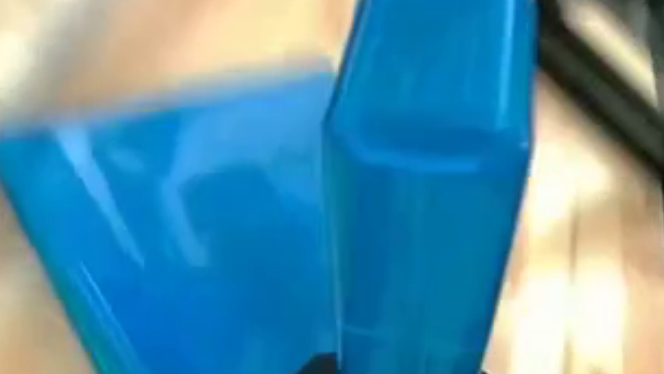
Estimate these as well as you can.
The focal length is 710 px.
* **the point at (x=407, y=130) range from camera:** 5 centimeters
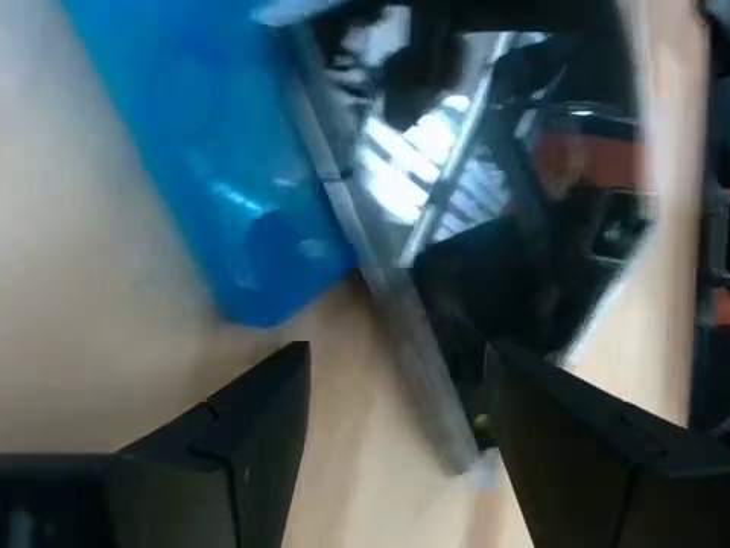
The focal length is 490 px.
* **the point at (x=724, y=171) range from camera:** 27 centimeters
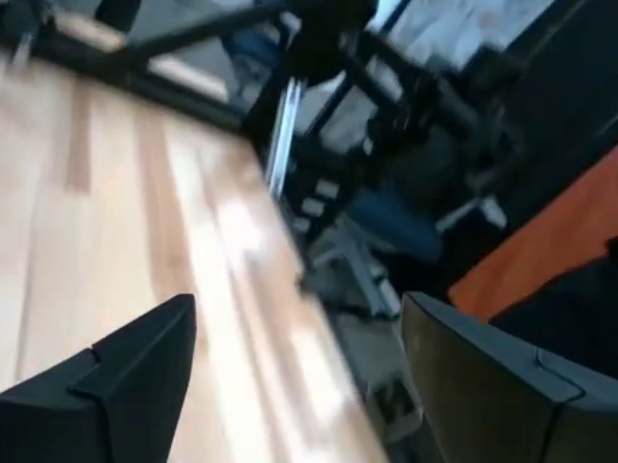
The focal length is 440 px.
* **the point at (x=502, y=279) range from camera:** 196 centimeters
